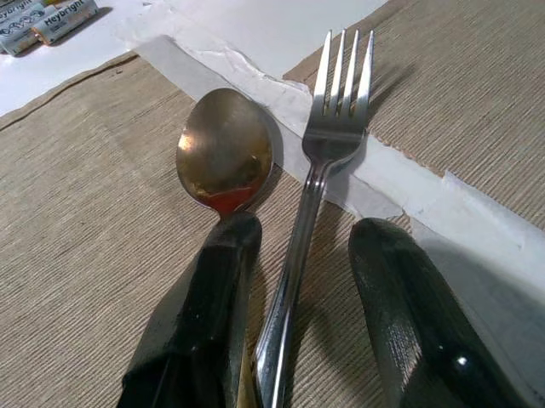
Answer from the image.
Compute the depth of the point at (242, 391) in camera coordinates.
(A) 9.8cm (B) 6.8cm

A

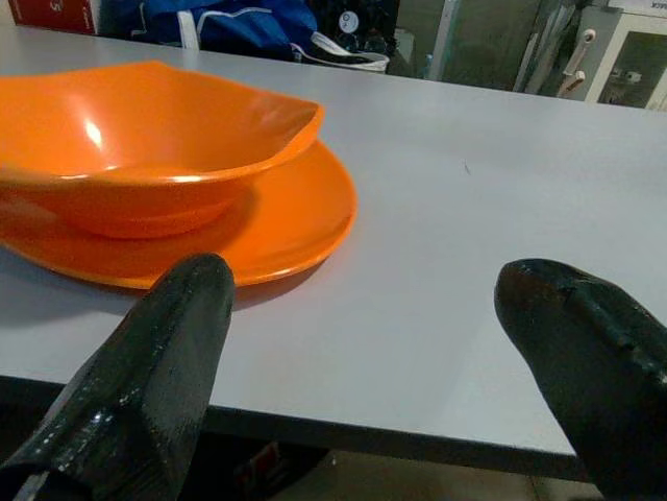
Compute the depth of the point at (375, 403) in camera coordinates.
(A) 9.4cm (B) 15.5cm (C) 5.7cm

B

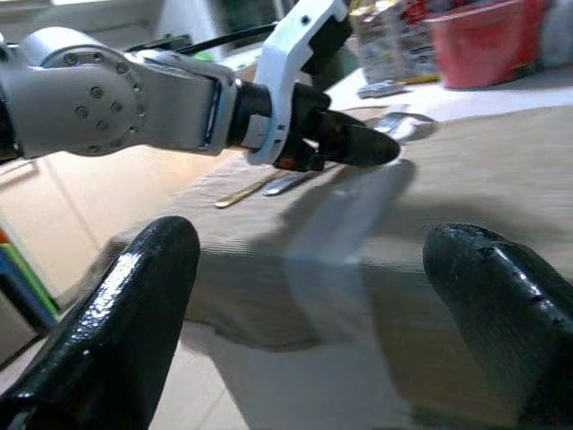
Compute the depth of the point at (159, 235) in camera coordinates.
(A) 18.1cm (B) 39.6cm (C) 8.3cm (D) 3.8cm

C

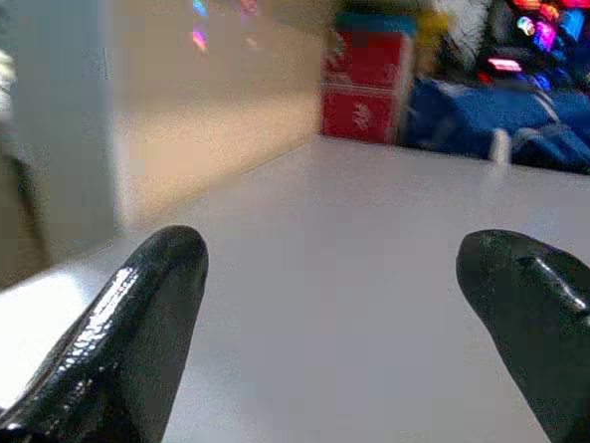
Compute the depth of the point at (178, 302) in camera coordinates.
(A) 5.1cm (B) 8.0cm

B

